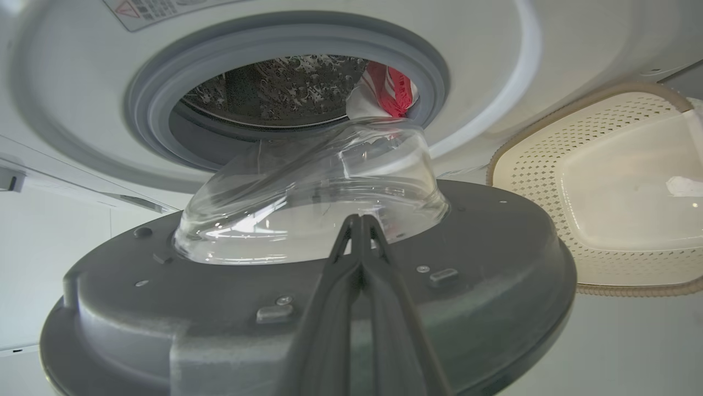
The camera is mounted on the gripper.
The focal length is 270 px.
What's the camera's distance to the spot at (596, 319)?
431 mm

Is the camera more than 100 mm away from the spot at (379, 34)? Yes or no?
Yes

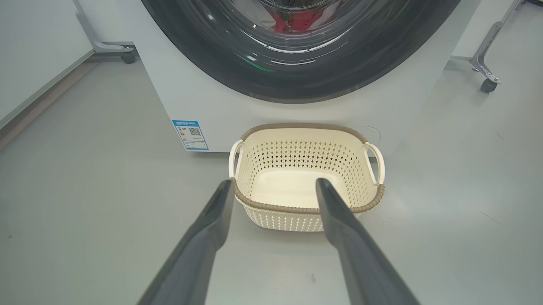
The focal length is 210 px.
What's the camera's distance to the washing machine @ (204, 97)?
438 mm

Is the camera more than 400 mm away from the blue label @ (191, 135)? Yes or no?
Yes

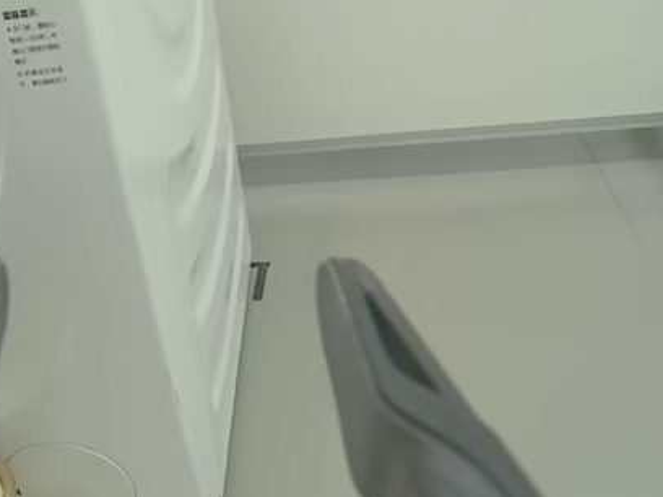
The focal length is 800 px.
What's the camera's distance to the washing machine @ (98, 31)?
417 mm

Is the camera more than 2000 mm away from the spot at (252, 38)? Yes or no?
No

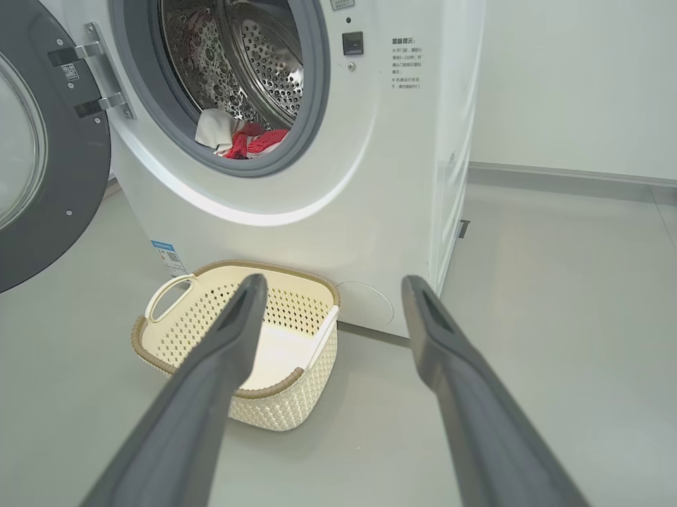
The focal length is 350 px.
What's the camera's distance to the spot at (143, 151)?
574 mm

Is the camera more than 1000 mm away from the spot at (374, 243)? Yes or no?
No

